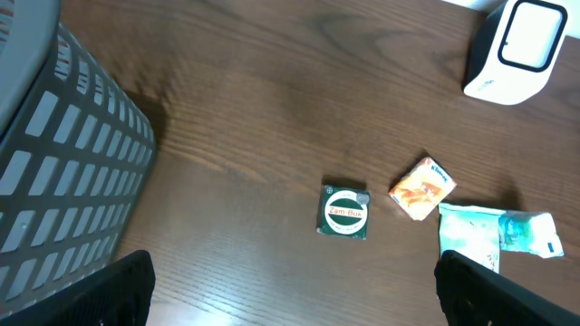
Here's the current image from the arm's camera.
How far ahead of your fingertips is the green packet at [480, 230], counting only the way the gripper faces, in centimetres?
23.7 centimetres
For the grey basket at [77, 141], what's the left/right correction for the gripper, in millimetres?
left by 155 millimetres
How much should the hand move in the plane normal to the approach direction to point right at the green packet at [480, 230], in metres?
right by 0.249 metres / down by 0.177 metres
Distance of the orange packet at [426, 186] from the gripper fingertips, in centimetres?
34.4 centimetres
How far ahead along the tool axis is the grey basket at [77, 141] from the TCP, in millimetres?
126 millimetres
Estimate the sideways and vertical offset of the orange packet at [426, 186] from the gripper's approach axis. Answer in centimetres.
right by 17.9 centimetres / down by 12.6 centimetres
